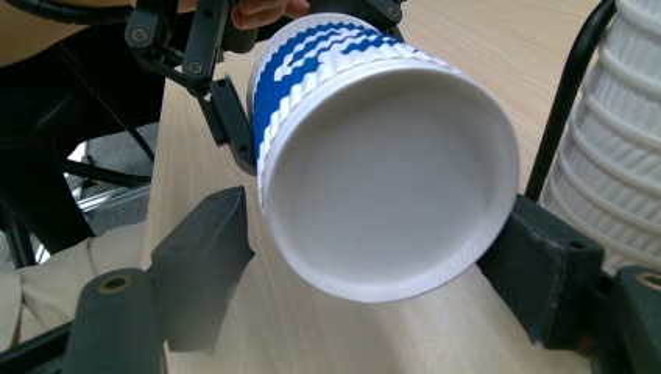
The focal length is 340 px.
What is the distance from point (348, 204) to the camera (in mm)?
71

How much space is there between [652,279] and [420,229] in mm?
44

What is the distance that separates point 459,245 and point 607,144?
80 millimetres

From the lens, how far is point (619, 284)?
0.065 m

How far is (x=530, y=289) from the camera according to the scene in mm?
79

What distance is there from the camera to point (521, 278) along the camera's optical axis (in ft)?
0.268

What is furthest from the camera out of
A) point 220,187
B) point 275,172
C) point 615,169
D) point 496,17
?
point 496,17

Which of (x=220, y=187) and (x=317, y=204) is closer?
(x=317, y=204)

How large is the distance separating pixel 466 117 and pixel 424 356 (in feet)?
0.456

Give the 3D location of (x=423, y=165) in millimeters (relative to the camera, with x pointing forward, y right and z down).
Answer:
(71, 20, -4)

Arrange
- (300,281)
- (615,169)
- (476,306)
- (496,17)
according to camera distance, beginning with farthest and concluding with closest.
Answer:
(496,17), (300,281), (476,306), (615,169)

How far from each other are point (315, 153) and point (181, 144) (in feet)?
1.009

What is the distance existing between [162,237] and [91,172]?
1.164 metres

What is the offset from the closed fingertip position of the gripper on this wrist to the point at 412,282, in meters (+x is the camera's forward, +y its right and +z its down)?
(-0.032, 0.011, 0.016)

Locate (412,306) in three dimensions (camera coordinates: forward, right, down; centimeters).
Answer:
(18.3, 4.5, 6.5)

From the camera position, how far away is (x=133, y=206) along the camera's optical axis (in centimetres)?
119.5

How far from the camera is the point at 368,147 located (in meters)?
0.067

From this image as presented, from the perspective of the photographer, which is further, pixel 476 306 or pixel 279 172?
pixel 476 306

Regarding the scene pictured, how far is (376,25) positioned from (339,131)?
126mm

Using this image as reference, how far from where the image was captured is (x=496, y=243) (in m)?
0.089

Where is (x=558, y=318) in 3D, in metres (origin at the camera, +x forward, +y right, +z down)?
(0.074, 0.050, 0.029)

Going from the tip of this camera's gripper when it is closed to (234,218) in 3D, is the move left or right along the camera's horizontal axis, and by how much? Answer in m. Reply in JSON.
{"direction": "left", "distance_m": 0.034}

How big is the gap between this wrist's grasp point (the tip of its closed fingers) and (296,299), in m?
0.107

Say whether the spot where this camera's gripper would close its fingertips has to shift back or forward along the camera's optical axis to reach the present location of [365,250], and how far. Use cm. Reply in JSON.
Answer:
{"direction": "back", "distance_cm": 3.6}

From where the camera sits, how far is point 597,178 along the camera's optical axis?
12.4 centimetres

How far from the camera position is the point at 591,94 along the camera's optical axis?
12.0cm

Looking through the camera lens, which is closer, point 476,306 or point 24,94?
point 476,306
